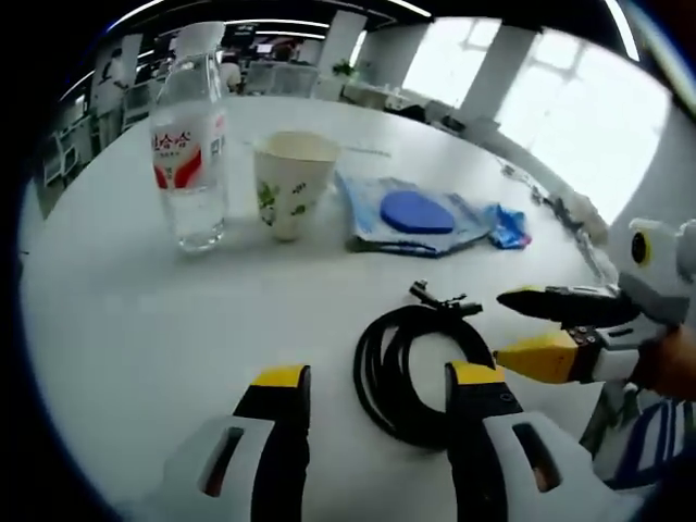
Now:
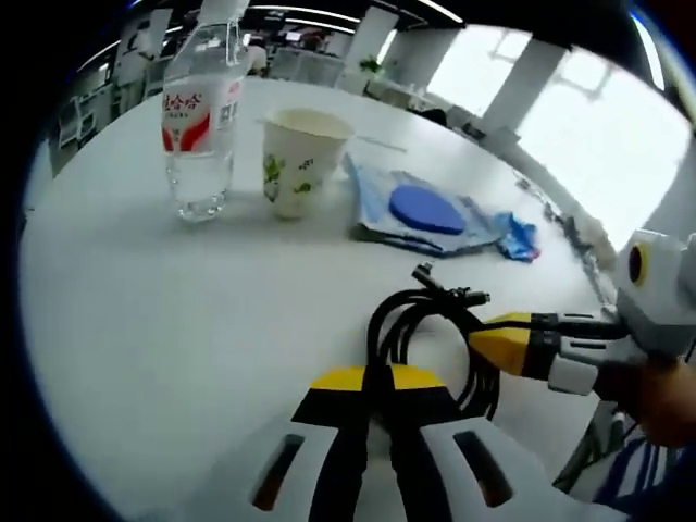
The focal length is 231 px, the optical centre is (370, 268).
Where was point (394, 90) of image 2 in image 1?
[370, 92]
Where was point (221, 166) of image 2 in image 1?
[216, 199]
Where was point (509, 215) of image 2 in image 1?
[497, 207]
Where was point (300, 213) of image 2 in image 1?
[297, 233]
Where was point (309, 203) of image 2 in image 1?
[305, 222]
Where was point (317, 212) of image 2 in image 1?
[312, 228]
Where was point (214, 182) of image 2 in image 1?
[211, 214]
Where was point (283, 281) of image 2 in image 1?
[291, 300]
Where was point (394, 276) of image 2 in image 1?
[393, 282]
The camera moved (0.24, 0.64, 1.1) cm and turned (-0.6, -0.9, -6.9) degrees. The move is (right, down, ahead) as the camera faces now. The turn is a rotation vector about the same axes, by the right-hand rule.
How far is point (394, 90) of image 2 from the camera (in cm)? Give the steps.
Same point in image 1: (370, 92)
Lens distortion: too large to triangulate
Depth: about 258.1 cm
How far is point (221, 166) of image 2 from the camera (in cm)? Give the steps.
Same point in image 1: (216, 199)
Lens distortion: too large to triangulate
Depth: about 13.2 cm
